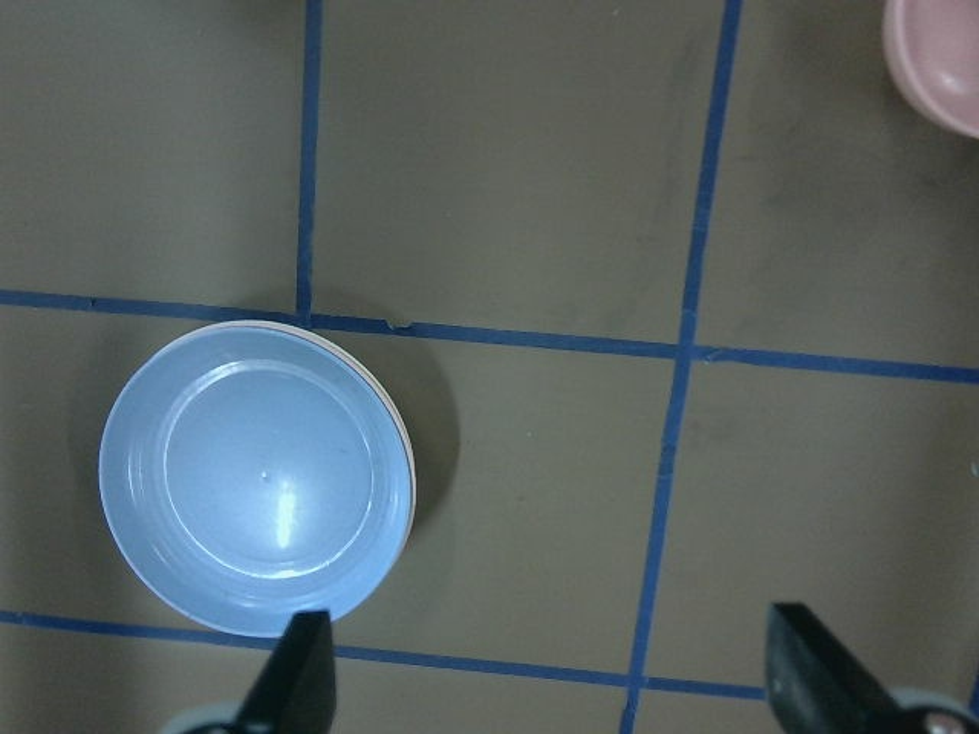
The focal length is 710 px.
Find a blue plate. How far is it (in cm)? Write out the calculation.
Position in the image: (256, 467)
Edge pixels: (256, 321), (256, 635)
Span in pixels = 635 - 321 = 314 px
Actual span ~ 21.2 cm
Depth = focal length * actual span / span in pixels = 710 * 21.2 / 314 = 47.9 cm
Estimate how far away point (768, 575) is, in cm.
48.3
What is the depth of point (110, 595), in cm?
52.0
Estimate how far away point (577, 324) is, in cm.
45.6
